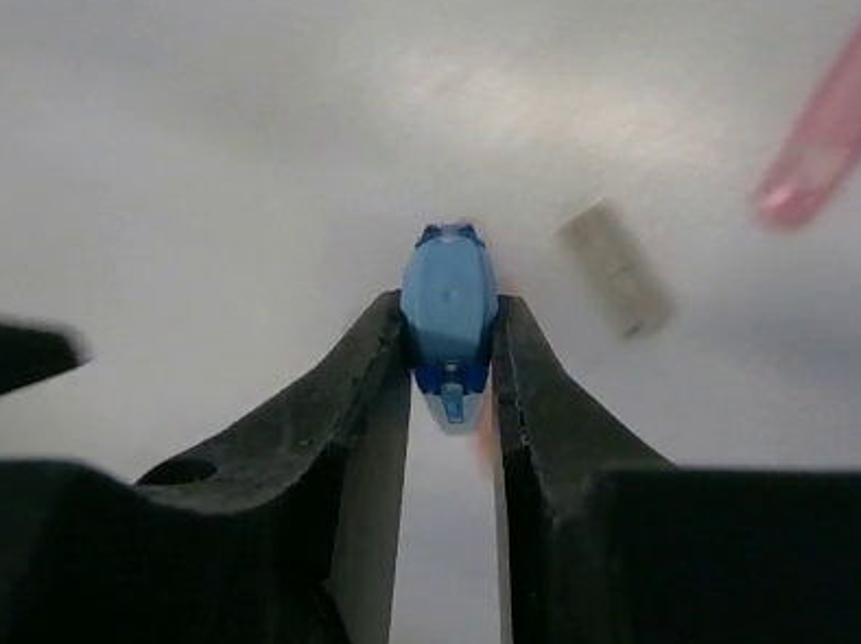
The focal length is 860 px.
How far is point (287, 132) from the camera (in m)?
0.420
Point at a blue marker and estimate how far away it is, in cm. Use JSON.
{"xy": [449, 300], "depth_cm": 13.4}
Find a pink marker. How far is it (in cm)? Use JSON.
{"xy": [859, 92], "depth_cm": 30.7}
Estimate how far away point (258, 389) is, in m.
0.433
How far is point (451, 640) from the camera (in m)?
0.394
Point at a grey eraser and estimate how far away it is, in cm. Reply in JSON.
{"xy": [615, 267], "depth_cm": 34.8}
